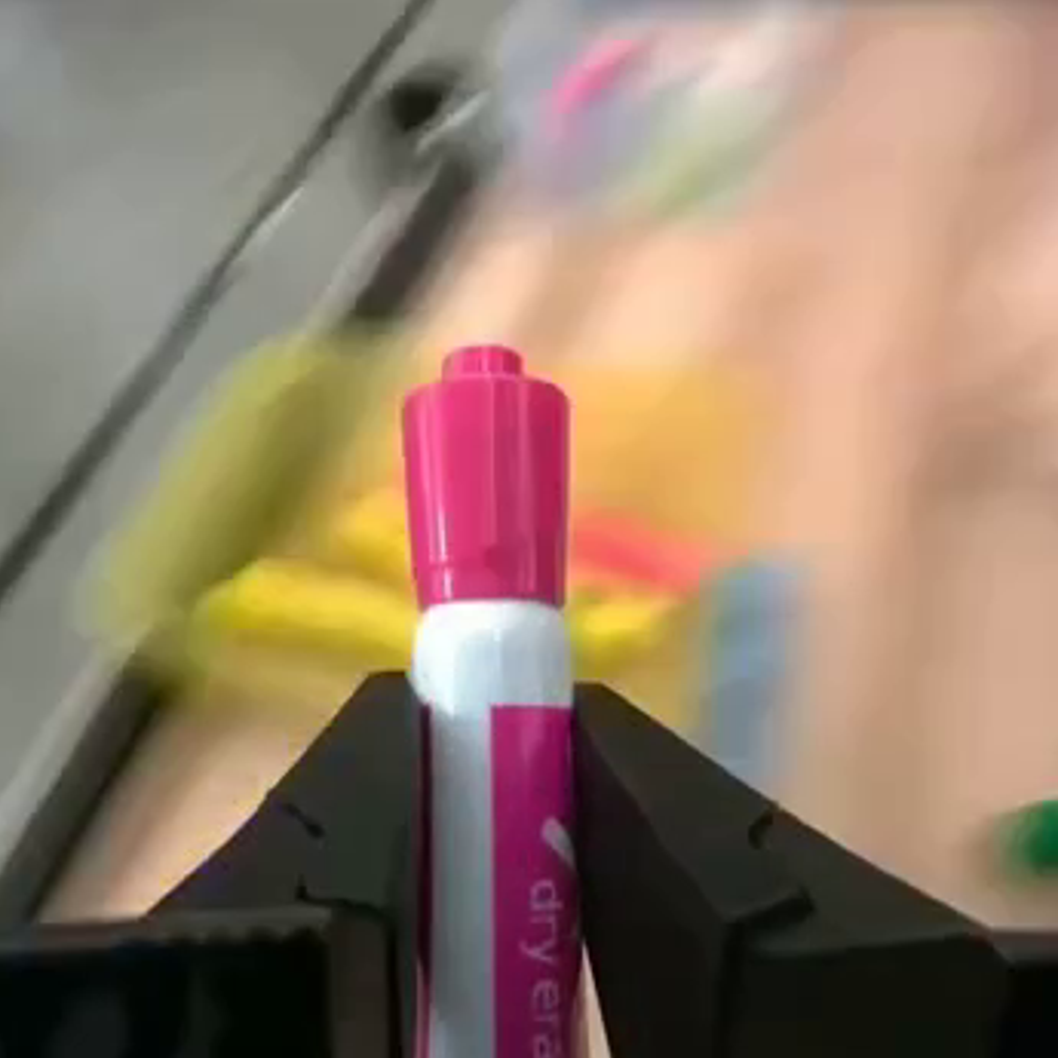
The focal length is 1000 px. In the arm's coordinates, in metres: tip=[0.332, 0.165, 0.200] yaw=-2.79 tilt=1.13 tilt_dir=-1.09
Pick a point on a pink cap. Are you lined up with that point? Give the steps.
Pink cap: at (489, 486)
Going straight down, the gripper lands at: (505, 724)
Offset right in the image: about 0.005 m
Offset up in the image: about 0.008 m
Image right, in the arm's axes = (cos(yaw), sin(yaw)) = (cos(-2.79), sin(-2.79)) = (-0.939, -0.344)
Image up, in the arm's axes = (-sin(yaw), cos(yaw)) = (0.344, -0.939)
Move = offset right * image right + offset up * image up = 0.005 * (-0.939, -0.344) + 0.008 * (0.344, -0.939) = (-0.002, -0.009) m
Goal = tip + move = (0.332, 0.165) + (-0.002, -0.009) = (0.330, 0.156) m
Length of the move = sqrt((-0.002)^2 + (-0.009)^2) = 0.009 m
Lined up (within 0.02 m)? 0.009 < 0.02, so yes
